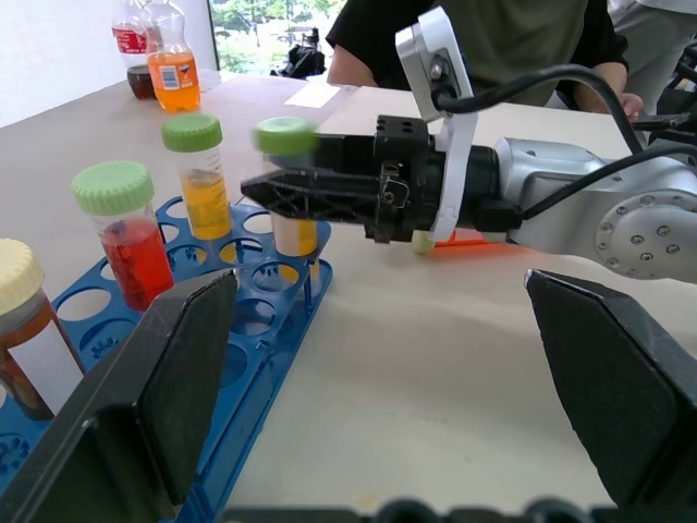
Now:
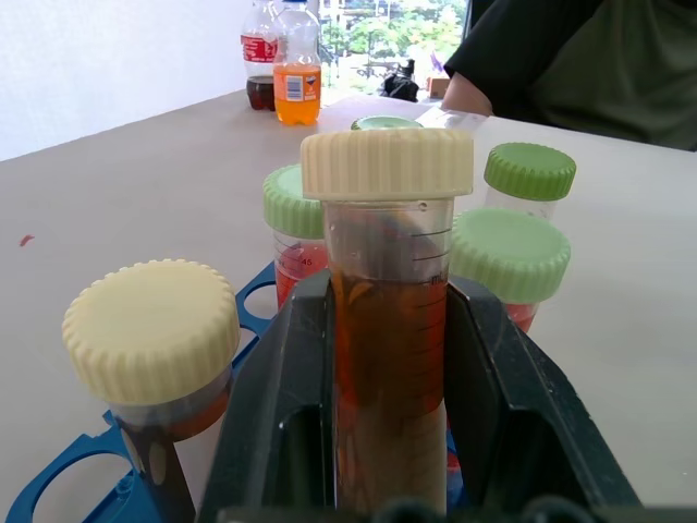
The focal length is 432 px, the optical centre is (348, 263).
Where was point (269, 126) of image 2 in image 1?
[154, 115]
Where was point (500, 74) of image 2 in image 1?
[374, 44]
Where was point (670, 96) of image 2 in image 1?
[525, 53]
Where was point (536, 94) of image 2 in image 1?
hidden
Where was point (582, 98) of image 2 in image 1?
hidden
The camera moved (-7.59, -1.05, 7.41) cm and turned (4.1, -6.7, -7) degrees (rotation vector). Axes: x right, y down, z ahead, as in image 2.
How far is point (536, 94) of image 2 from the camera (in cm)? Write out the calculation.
Same point in image 1: hidden, so can't triangulate
Estimated depth: about 76.6 cm
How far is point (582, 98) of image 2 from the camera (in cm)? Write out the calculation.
Same point in image 1: hidden, so can't triangulate
Estimated depth: about 74.9 cm
